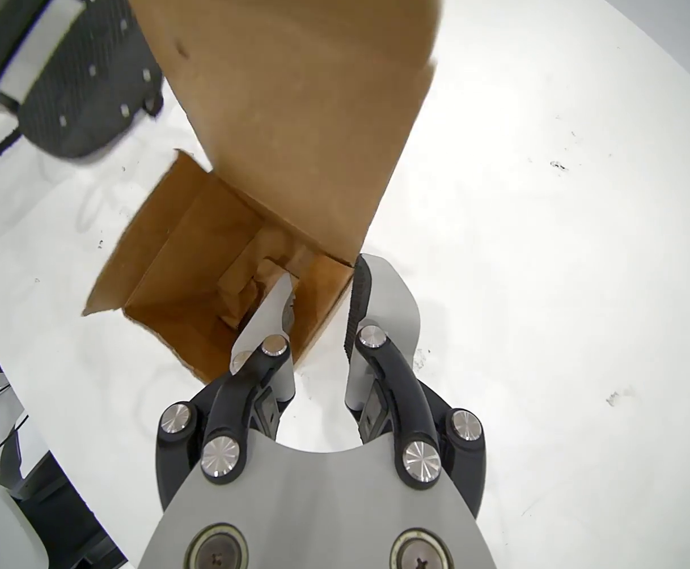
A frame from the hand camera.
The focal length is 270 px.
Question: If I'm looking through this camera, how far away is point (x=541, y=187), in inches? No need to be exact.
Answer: 7

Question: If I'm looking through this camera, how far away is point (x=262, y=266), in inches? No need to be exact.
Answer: 7

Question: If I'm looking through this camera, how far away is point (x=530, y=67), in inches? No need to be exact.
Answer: 7

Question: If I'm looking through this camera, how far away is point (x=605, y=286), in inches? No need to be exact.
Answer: 7

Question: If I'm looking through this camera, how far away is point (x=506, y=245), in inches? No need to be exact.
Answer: 7

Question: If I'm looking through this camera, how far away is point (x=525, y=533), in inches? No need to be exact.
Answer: 7

